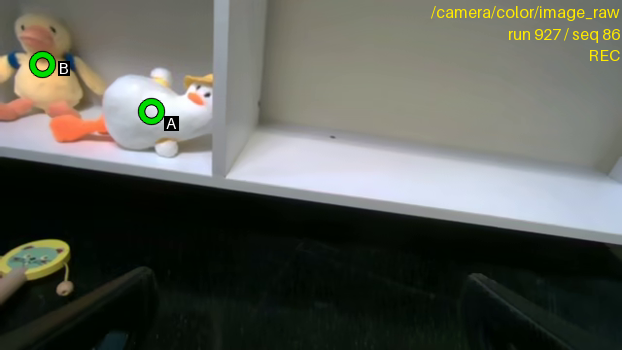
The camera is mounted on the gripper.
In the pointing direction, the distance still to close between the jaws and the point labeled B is twelve inches.
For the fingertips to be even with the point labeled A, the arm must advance nine inches.
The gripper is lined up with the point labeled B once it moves twelve inches to the left and one inch up.
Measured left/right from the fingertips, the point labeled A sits six inches to the left.
